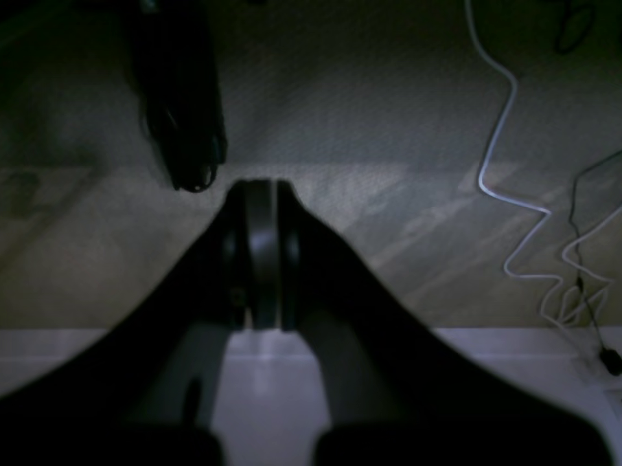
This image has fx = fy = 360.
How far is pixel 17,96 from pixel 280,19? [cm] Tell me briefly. approx 41.5 centimeters
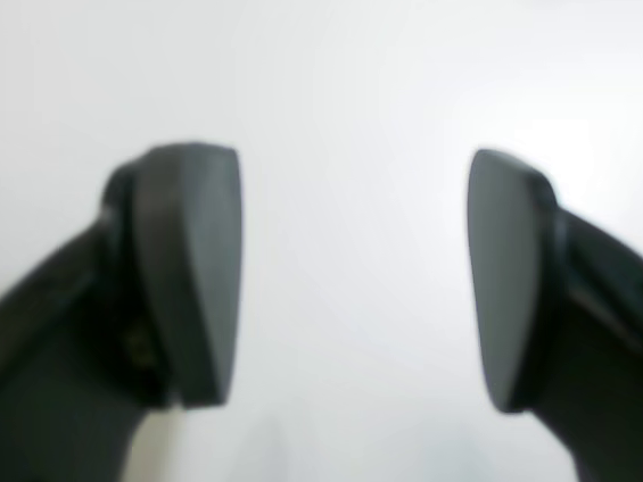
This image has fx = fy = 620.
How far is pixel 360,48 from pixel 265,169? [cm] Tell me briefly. approx 5.2 centimeters
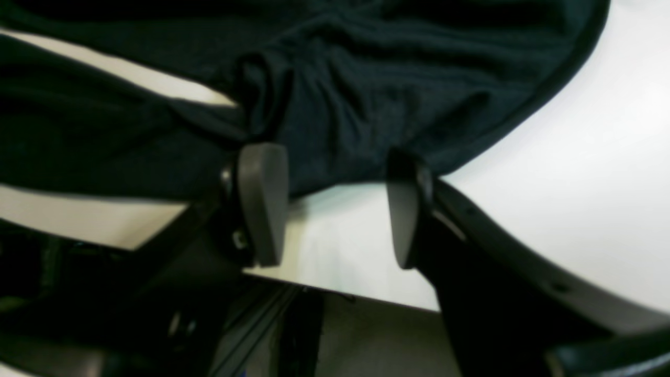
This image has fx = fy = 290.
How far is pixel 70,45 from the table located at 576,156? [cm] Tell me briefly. approx 30.6 centimeters
